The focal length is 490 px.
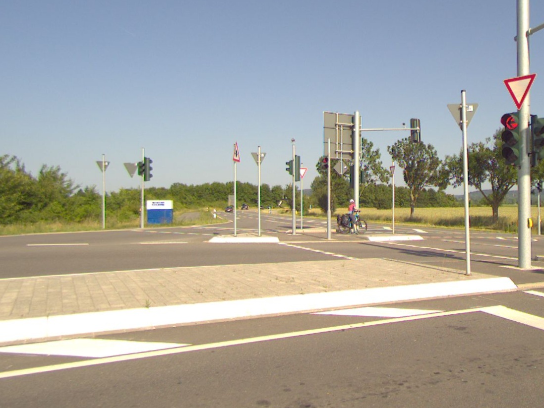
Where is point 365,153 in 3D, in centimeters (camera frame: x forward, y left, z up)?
(6942, -1364, 695)

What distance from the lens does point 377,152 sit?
68724mm

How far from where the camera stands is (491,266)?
9.92 m

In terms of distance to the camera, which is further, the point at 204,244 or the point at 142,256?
the point at 204,244

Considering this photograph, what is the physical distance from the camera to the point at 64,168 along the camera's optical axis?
4935 cm

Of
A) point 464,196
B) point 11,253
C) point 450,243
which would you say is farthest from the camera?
point 450,243

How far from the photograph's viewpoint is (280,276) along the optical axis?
808 cm

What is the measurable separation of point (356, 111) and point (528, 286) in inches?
719

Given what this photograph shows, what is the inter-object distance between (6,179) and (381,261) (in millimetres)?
32292

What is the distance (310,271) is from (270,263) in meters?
1.44

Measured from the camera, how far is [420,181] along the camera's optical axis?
55947mm

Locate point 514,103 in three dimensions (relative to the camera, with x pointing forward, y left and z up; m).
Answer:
(10.40, -5.51, 2.19)

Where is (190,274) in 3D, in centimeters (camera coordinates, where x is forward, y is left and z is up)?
(816, 127, -110)

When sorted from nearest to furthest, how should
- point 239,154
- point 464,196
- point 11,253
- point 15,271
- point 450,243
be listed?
point 464,196, point 15,271, point 11,253, point 450,243, point 239,154

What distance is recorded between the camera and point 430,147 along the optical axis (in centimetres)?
5569

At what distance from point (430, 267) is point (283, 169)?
16110mm

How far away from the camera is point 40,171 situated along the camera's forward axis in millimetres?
38325

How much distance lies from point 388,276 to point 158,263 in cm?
521

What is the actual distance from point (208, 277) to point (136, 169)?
1875 cm

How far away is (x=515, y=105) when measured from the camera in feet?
34.1

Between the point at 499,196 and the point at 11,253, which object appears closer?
the point at 11,253

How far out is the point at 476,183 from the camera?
46435 millimetres

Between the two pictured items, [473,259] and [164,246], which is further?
[164,246]
